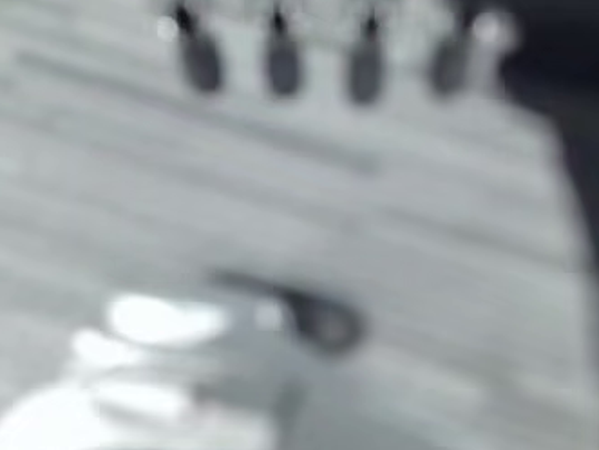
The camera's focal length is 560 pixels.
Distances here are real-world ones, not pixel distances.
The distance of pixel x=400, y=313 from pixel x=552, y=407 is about 20.6 centimeters.
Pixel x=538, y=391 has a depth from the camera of 60.7 centimeters.
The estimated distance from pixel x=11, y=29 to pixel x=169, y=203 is 23.4 centimeters.
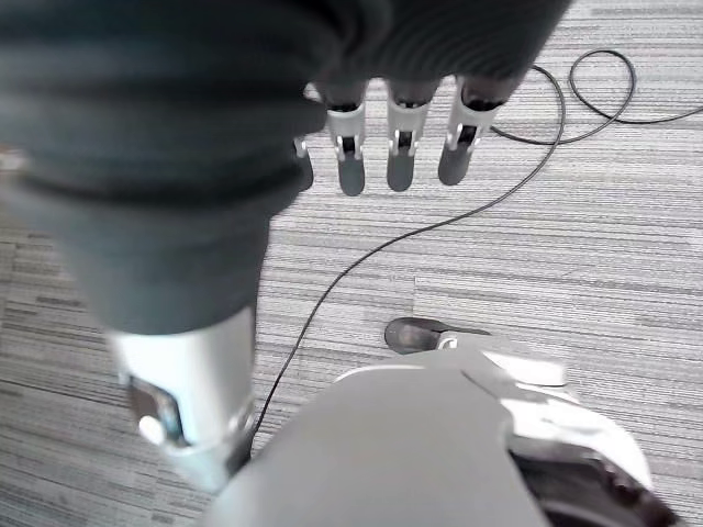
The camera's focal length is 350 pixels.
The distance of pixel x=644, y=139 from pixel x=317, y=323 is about 62.6 centimeters.
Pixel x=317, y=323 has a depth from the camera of 65.6 centimeters.
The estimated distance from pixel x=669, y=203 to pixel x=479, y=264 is 29.7 centimeters.
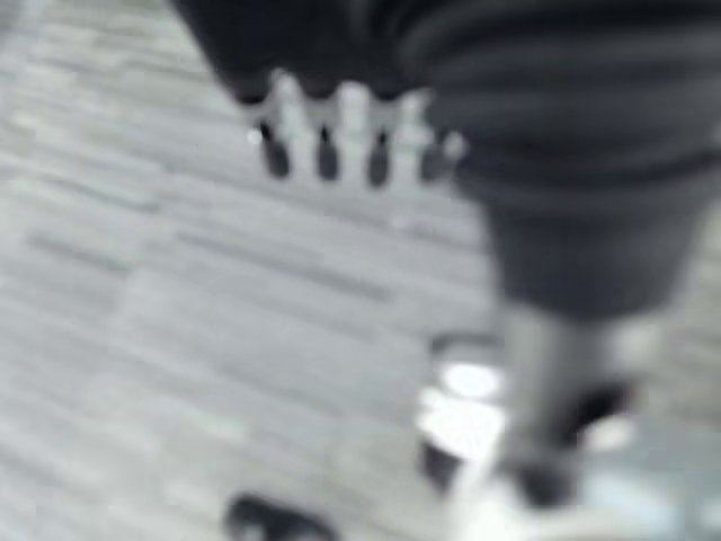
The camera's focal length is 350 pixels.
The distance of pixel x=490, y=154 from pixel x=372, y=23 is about 5.8 centimeters.
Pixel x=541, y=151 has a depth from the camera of 11.5 centimeters.
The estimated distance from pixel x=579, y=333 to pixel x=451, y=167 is 9.1 centimeters.
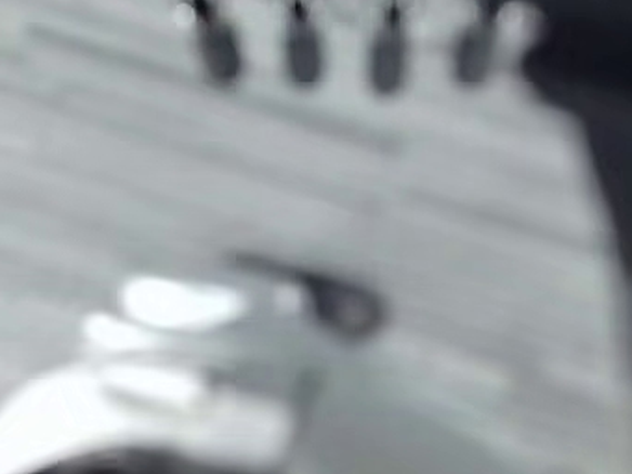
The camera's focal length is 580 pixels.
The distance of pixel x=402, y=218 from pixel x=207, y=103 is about 22.9 centimeters.
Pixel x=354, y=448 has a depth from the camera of 23.9 centimeters.
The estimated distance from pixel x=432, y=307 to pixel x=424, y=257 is 5.5 centimeters.
